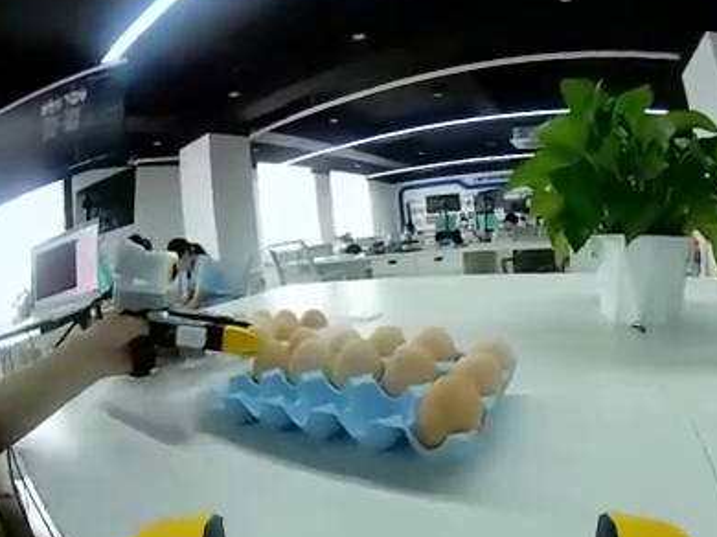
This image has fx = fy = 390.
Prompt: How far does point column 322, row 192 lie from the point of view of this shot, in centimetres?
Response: It's about 579.0 cm away.

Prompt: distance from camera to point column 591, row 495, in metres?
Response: Roughly 0.150 m.

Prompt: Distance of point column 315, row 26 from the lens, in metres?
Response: About 2.656 m from the camera.

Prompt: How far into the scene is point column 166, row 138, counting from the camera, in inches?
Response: About 164.9 in.

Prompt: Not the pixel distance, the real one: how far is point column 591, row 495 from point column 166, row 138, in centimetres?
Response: About 508.0 cm, straight-line.

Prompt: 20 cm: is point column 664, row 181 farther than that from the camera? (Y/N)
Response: Y.

